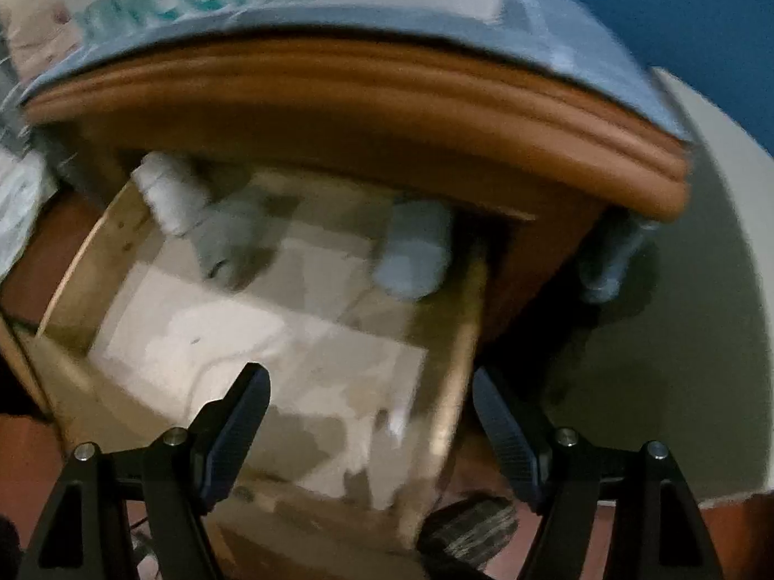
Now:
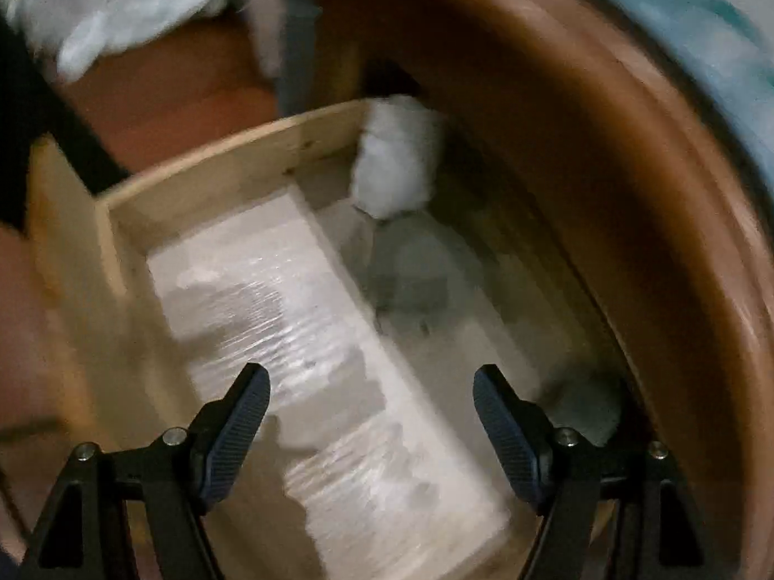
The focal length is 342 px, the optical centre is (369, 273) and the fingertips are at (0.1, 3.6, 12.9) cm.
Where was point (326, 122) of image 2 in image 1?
[122, 204]
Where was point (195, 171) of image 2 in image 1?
[73, 281]
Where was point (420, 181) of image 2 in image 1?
[188, 191]
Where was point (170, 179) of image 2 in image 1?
[63, 294]
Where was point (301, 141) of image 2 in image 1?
[116, 225]
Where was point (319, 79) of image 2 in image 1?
[101, 182]
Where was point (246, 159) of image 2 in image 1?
[97, 256]
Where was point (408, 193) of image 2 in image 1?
[187, 203]
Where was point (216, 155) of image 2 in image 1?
[77, 264]
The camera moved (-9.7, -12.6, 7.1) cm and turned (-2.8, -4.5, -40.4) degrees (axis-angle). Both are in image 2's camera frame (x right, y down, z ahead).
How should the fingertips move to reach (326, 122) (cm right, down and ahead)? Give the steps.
Match in image 1: (122, 204)
Lens distortion: too large to triangulate
Estimated depth ≈ 22.8 cm
Right of the camera ≈ -3.1 cm
Down from the camera ≈ -10.9 cm
Offset = (right, down, depth) − fingertips = (-3.1, -10.9, 22.8) − (0.1, 3.6, 12.9) = (-3.2, -14.5, 9.9) cm
Between the fingers? no
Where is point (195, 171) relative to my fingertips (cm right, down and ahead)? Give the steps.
Match in image 1: (73, 281)
Lens distortion: too large to triangulate
Estimated depth ≈ 19.0 cm
Right of the camera ≈ -11.1 cm
Down from the camera ≈ -6.5 cm
Offset = (right, down, depth) − fingertips = (-11.1, -6.5, 19.0) − (0.1, 3.6, 12.9) = (-11.2, -10.1, 6.1) cm
Between the fingers? no
